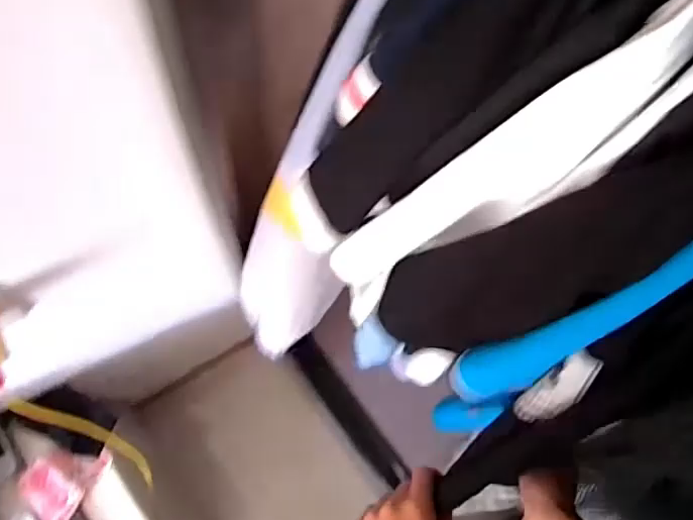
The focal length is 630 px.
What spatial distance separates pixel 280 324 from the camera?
2.097 feet

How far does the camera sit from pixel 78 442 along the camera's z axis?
2.590ft

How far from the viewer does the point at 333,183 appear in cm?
38.2

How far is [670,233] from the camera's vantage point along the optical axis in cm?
23.5

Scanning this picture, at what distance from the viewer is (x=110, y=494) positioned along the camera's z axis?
2.565ft

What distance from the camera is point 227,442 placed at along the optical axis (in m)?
1.353

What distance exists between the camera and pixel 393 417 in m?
1.079

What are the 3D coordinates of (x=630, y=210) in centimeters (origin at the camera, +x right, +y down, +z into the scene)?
(11.8, -1.9, 24.1)

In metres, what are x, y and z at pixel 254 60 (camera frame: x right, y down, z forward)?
(-0.062, -0.126, 0.384)

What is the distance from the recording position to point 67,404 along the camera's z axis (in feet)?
2.720

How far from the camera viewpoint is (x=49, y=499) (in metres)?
0.768
